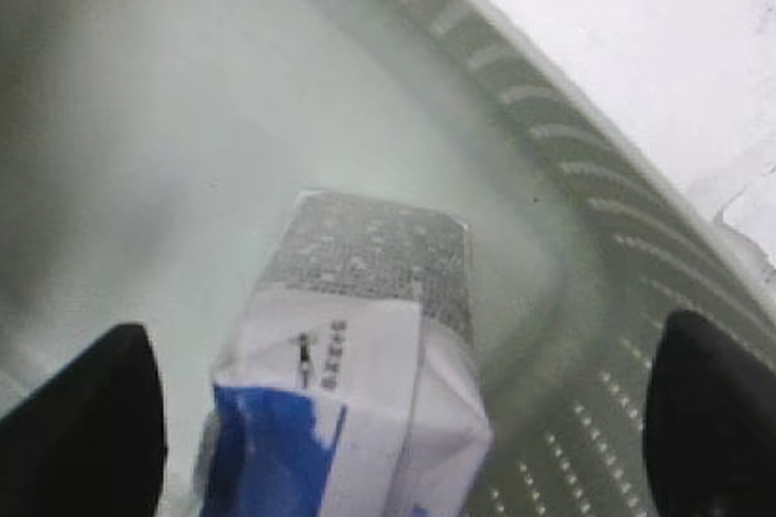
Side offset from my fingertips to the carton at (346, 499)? left 0.8cm
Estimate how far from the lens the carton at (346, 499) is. 11.8cm
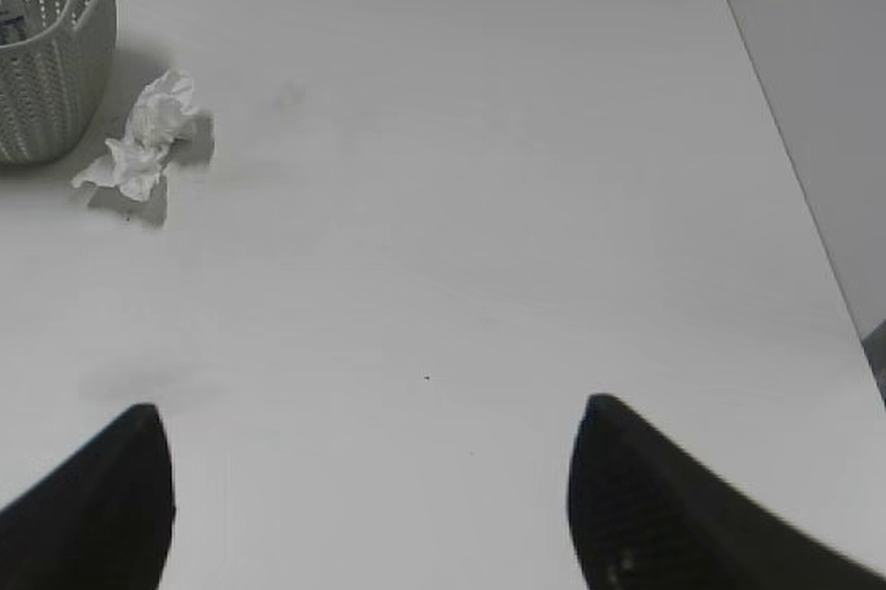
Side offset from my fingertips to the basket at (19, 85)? left 17.3cm
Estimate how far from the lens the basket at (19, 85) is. 39.0cm
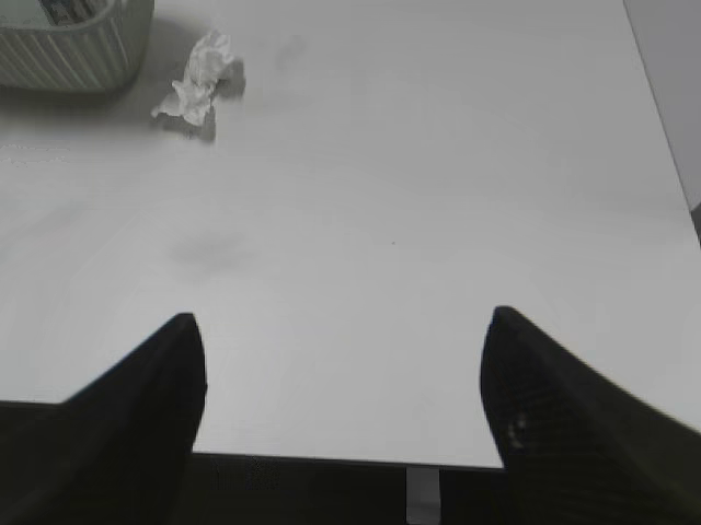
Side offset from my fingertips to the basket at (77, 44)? left 18.7cm
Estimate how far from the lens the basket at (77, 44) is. 38.8cm
